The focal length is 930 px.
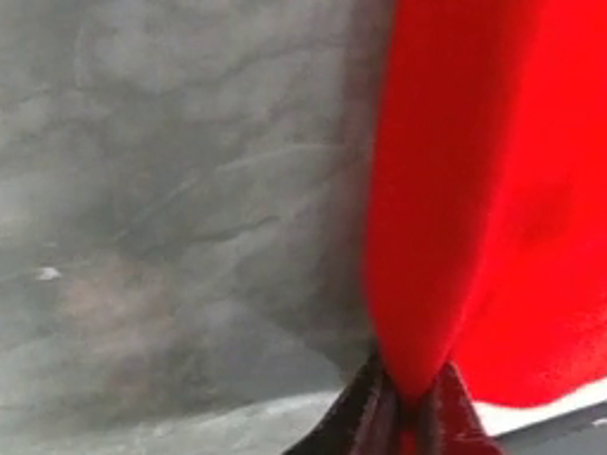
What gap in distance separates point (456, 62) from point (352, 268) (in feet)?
0.125

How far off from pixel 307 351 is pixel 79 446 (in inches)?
1.36

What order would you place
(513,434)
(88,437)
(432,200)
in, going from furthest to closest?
(513,434) > (88,437) > (432,200)

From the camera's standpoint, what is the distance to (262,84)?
0.096 meters

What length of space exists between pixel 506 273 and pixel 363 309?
2.1 cm

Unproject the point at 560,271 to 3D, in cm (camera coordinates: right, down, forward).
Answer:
(3.9, 0.7, 13.6)

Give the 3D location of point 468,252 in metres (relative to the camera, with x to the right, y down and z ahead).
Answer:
(0.021, 0.003, 0.115)

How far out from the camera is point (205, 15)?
88 mm

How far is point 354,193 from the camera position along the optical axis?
11.4cm

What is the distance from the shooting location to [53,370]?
12.1 cm

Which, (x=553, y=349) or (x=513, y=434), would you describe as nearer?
(x=553, y=349)

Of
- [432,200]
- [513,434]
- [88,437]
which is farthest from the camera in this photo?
[513,434]

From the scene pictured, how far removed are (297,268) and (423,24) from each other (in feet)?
0.131

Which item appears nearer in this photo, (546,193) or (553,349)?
(546,193)

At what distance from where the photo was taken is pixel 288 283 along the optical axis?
123 millimetres

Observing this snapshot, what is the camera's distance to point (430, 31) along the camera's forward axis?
9.4cm

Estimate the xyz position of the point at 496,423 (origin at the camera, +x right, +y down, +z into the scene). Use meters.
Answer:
(0.039, 0.040, 0.184)

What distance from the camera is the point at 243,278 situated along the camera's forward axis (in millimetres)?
119

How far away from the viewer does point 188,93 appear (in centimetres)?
9.4

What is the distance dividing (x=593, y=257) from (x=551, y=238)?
12 mm

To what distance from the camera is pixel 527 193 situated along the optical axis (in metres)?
0.119

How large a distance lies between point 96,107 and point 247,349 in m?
0.051

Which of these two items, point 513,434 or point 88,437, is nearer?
point 88,437
